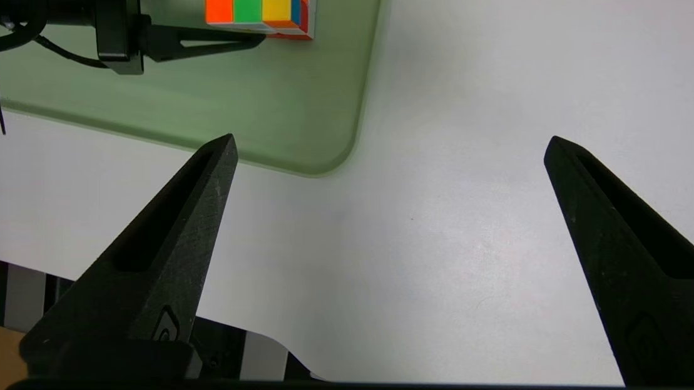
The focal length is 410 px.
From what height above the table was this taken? 297 millimeters
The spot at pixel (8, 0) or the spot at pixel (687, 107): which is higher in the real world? the spot at pixel (8, 0)
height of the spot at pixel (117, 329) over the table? 249 millimeters
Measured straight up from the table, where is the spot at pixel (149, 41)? 67 millimeters
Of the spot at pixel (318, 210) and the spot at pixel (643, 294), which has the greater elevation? the spot at pixel (643, 294)
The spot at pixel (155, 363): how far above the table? 254 millimeters
